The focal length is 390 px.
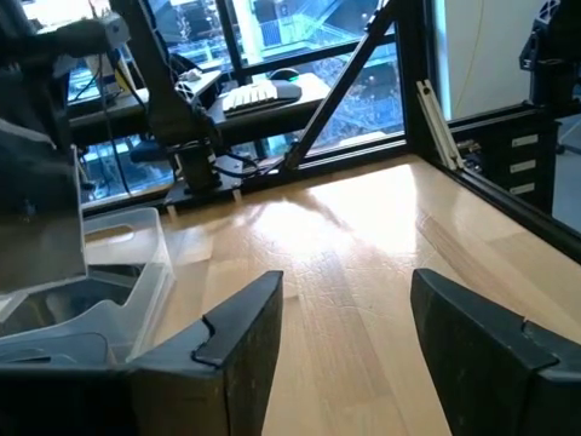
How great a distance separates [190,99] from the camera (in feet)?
1.886

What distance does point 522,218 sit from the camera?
402mm

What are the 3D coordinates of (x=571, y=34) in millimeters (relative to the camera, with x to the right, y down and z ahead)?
(431, -281, 584)

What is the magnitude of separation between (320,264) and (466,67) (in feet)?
9.929

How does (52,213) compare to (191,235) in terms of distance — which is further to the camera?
(191,235)

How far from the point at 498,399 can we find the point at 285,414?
0.218 m

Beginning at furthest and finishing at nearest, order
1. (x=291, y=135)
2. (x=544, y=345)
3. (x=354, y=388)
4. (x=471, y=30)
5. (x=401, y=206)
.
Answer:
(x=471, y=30) > (x=291, y=135) > (x=401, y=206) > (x=354, y=388) > (x=544, y=345)

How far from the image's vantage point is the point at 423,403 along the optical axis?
9.48 inches

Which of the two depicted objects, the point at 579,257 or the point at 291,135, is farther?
the point at 291,135

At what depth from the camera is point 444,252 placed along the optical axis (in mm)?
383

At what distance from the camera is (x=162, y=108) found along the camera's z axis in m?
0.560

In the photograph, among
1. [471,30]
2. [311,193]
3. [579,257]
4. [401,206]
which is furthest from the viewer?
[471,30]

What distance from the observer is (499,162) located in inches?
25.88

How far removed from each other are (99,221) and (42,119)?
0.490 feet

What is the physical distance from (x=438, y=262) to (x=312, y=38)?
3418 millimetres

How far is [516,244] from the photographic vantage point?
0.370 meters

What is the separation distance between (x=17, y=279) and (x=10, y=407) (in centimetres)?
31.1

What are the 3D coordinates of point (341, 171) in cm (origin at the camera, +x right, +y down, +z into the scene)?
(8.6, -7.8, 65.6)

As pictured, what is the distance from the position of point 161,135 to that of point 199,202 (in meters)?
0.119

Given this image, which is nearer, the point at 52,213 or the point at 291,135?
the point at 52,213

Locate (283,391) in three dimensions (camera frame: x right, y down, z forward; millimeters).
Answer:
(-5, 122, 273)

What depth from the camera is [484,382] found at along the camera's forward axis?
0.225 feet

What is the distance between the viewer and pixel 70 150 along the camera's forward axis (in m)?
0.353
